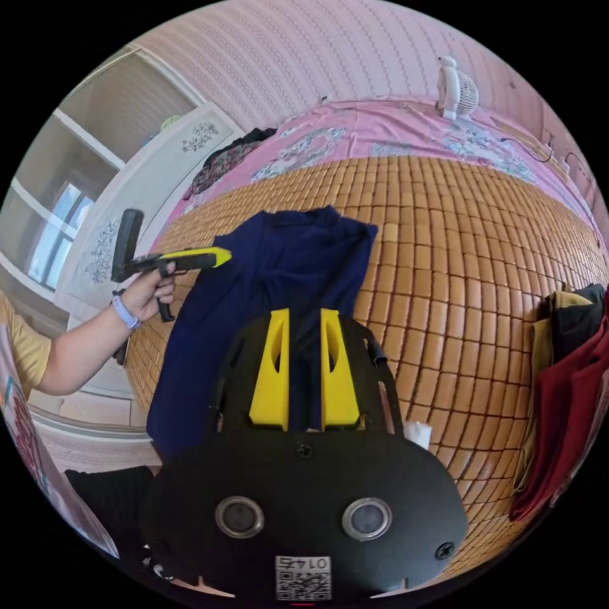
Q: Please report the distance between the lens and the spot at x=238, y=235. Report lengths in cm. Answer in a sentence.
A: The spot at x=238, y=235 sits 37.1 centimeters from the camera.
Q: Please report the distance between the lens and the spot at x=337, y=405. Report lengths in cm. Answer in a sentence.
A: The spot at x=337, y=405 sits 6.2 centimeters from the camera.
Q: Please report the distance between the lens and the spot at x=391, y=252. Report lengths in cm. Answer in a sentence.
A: The spot at x=391, y=252 sits 22.1 centimeters from the camera.
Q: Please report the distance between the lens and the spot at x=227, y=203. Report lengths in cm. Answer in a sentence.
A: The spot at x=227, y=203 sits 51.8 centimeters from the camera.
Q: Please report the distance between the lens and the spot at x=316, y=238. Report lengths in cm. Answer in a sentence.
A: The spot at x=316, y=238 sits 27.7 centimeters from the camera.
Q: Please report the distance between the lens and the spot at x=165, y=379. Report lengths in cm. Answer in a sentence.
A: The spot at x=165, y=379 sits 31.4 centimeters from the camera.
